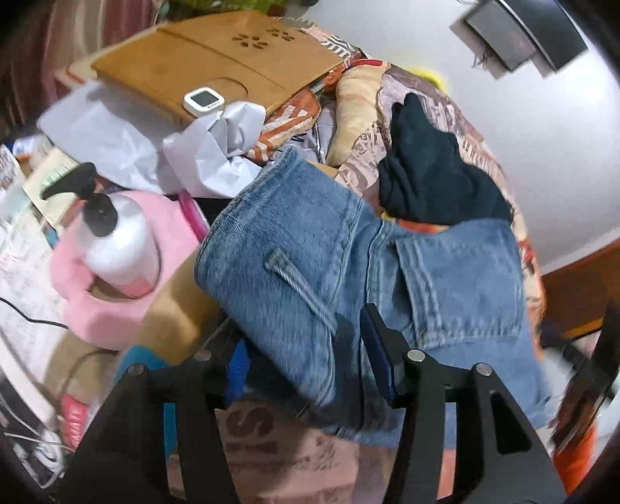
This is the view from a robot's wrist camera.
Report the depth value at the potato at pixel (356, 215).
no potato in this image
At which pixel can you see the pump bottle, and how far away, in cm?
(116, 240), 13.0 cm
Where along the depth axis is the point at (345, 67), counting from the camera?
51.6 cm
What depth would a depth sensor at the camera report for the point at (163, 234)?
21.4 cm
